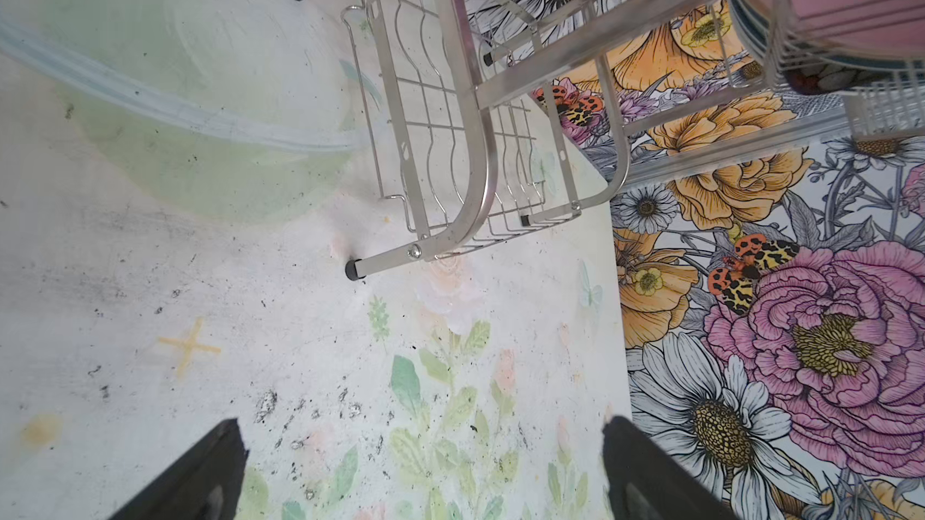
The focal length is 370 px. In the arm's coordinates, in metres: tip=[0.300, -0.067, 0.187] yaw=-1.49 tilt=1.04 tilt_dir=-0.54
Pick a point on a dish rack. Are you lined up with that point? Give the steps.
Dish rack: at (458, 79)
Where the gripper would land if lowered straight down: (205, 399)
Error right in the picture ≈ 0.059 m
Error up in the picture ≈ 0.157 m
Picture right, in the arm's axes = (cos(yaw), sin(yaw)) = (cos(-1.49), sin(-1.49)) = (0.081, -0.997)
Picture up, in the arm's axes = (-sin(yaw), cos(yaw)) = (0.997, 0.081)
Move = error right * picture right + error up * picture up = 0.059 * (0.081, -0.997) + 0.157 * (0.997, 0.081) = (0.161, -0.046) m
Goal = tip + move = (0.300, -0.067) + (0.161, -0.046) = (0.461, -0.113) m
Distance to move = sqrt(0.161^2 + (-0.046)^2) = 0.167 m
Lined up (within 0.02 m)? 0.167 >= 0.02, so no
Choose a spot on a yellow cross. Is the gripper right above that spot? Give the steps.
Yellow cross: at (186, 345)
Where the gripper would land if lowered straight down: (205, 399)
Error right in the picture ≈ -0.014 m
Error up in the picture ≈ 0.028 m
Picture right, in the arm's axes = (cos(yaw), sin(yaw)) = (cos(-1.49), sin(-1.49)) = (0.081, -0.997)
Picture up, in the arm's axes = (-sin(yaw), cos(yaw)) = (0.997, 0.081)
Move = error right * picture right + error up * picture up = -0.014 * (0.081, -0.997) + 0.028 * (0.997, 0.081) = (0.027, 0.016) m
Goal = tip + move = (0.300, -0.067) + (0.027, 0.016) = (0.327, -0.051) m
Distance to move = sqrt(0.027^2 + 0.016^2) = 0.031 m
Lined up (within 0.02 m)? 0.031 >= 0.02, so no
